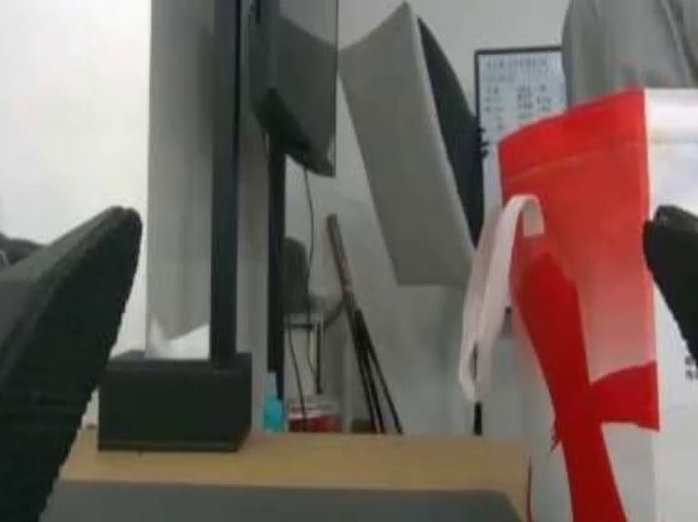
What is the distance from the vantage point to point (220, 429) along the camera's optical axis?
855mm

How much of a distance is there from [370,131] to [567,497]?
173.2cm

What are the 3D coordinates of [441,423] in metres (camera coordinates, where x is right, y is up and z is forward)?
(0.475, -0.627, 3.144)

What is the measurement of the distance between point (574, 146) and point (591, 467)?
161 mm

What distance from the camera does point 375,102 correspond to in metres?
2.01

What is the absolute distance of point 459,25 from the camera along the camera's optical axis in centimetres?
306.9

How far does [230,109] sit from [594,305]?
829mm

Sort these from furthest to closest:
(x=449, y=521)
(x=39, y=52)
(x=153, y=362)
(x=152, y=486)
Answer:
(x=39, y=52), (x=153, y=362), (x=152, y=486), (x=449, y=521)

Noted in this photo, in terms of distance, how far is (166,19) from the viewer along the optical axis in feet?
3.42

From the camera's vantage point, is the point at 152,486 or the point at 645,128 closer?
the point at 645,128

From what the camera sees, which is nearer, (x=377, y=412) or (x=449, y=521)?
(x=449, y=521)

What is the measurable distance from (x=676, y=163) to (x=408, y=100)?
5.024ft

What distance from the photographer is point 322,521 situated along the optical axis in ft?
2.11

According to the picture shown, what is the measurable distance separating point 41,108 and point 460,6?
97.53 inches

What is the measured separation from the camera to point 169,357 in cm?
91.0

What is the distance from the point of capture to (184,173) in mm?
1127

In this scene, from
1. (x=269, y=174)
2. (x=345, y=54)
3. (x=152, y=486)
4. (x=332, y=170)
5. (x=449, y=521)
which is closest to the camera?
(x=449, y=521)

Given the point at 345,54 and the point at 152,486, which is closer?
the point at 152,486

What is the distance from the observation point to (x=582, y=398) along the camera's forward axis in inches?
16.09

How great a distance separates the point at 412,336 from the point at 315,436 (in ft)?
7.41

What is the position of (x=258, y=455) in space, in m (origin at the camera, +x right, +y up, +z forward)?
(-0.127, -0.206, 0.858)

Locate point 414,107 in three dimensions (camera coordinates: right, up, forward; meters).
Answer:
(0.203, 0.353, 1.845)

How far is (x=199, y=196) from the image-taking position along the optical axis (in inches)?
47.28
